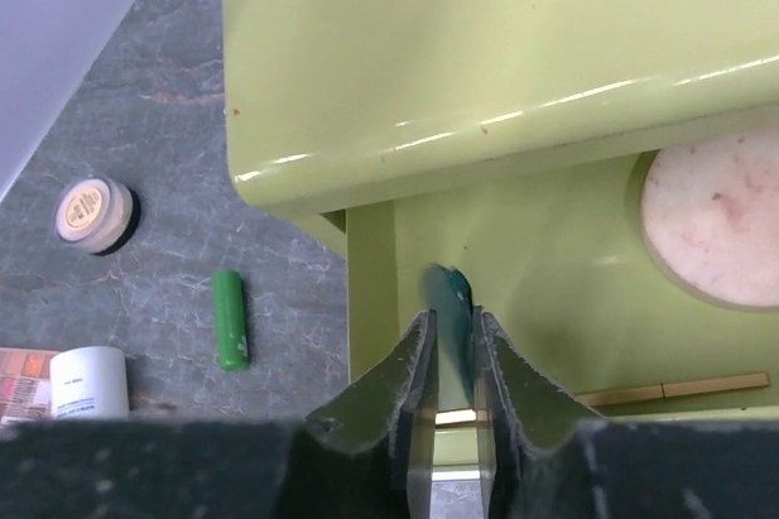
the eyeshadow palette left or right of hand: Left.
the eyeshadow palette depth along approach from the fingertips: 10.1 cm.
